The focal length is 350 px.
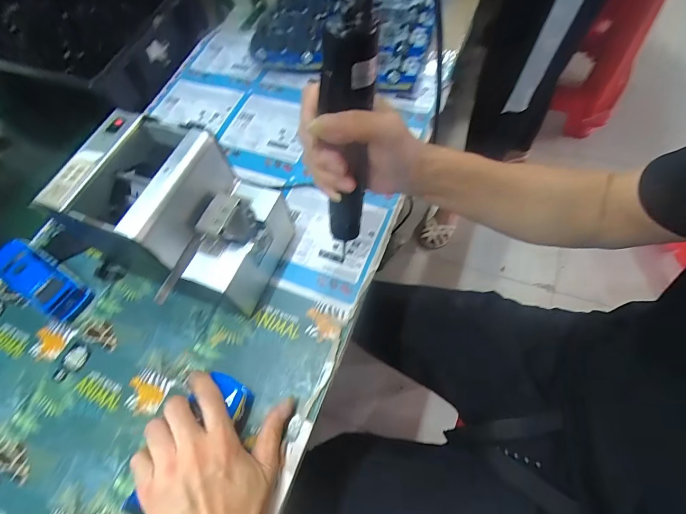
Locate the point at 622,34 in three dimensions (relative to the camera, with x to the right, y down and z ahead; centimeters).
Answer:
(83.2, -66.4, 111.1)

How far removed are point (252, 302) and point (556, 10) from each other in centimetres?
79.9

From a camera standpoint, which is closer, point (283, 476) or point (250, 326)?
point (283, 476)

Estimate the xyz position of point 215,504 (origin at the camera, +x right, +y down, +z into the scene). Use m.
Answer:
(-0.098, 0.189, 0.253)

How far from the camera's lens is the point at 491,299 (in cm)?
56.2

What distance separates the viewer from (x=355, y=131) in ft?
0.812

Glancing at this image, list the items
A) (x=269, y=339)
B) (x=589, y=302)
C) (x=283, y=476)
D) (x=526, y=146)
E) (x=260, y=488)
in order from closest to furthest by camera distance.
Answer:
(x=260, y=488) → (x=283, y=476) → (x=269, y=339) → (x=589, y=302) → (x=526, y=146)

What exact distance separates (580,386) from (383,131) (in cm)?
37.1

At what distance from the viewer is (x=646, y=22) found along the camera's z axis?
3.464ft

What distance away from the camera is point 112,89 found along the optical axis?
0.519 meters

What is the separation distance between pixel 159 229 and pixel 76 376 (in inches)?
8.58

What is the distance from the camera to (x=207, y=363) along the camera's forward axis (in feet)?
1.196

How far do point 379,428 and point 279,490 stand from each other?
27.96 inches

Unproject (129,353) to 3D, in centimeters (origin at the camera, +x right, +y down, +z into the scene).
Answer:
(-24.1, 10.9, 37.5)

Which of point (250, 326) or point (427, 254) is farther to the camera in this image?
point (427, 254)

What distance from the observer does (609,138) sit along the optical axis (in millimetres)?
1428

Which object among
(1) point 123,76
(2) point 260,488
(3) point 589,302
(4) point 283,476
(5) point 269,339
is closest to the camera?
(2) point 260,488

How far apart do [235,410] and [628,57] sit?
1468 mm

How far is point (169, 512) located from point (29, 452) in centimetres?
20.8

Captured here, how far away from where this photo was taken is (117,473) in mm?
320

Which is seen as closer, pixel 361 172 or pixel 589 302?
pixel 361 172

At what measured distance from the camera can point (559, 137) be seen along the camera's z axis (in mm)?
1353

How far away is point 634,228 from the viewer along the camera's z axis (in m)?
0.361
